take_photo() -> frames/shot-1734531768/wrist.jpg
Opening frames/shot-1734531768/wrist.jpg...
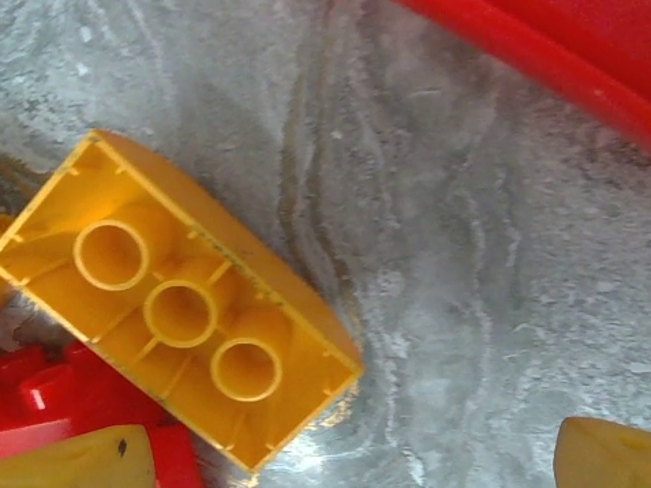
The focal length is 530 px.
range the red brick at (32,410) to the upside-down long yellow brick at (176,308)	3.1 cm
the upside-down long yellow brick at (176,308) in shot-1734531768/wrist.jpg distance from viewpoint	10.2 cm
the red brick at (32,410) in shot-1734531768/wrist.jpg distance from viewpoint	9.9 cm
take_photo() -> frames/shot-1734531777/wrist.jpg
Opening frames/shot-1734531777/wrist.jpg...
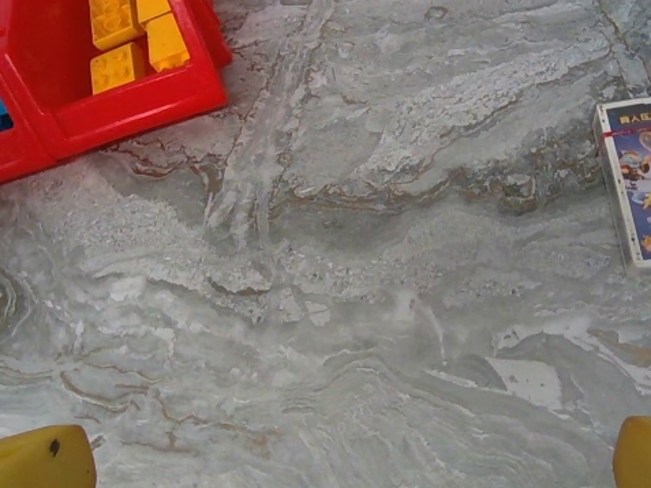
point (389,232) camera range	29.2 cm
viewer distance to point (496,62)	31.3 cm
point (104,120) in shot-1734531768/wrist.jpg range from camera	11.3 cm
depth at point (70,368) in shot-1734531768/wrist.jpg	10.5 cm
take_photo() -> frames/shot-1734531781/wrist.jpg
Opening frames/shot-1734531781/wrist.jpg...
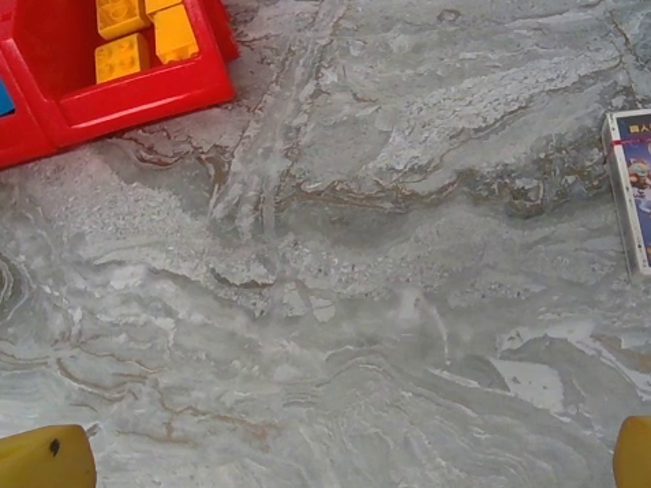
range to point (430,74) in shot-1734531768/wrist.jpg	10.8 cm
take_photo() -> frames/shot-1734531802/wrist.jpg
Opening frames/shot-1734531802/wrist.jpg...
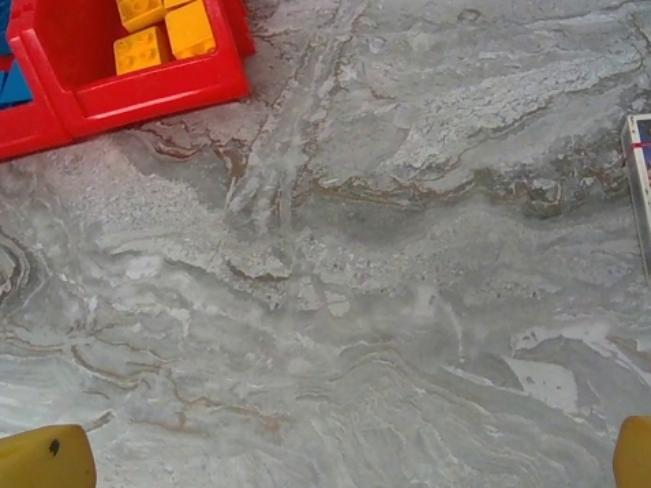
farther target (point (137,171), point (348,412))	point (137,171)
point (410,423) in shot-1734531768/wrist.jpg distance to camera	12.7 cm
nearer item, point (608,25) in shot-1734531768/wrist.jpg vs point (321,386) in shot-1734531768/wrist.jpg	point (608,25) in shot-1734531768/wrist.jpg
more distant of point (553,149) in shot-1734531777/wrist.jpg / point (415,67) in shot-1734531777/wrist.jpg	point (415,67) in shot-1734531777/wrist.jpg
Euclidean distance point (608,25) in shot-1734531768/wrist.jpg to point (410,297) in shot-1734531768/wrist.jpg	6.8 cm
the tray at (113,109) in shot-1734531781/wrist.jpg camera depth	33.4 cm
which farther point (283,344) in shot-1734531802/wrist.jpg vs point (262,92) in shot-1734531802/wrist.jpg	point (262,92) in shot-1734531802/wrist.jpg
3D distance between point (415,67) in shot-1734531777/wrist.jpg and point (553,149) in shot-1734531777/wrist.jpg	10.0 cm
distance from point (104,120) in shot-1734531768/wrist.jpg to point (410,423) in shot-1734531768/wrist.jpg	9.7 cm
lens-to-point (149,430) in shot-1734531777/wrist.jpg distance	29.0 cm
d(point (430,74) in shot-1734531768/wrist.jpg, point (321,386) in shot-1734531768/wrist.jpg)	6.6 cm
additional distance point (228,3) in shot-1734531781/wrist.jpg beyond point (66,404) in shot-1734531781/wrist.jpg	9.5 cm
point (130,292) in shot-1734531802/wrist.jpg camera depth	32.3 cm
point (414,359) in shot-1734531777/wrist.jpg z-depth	26.2 cm
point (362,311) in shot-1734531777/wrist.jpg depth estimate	28.0 cm
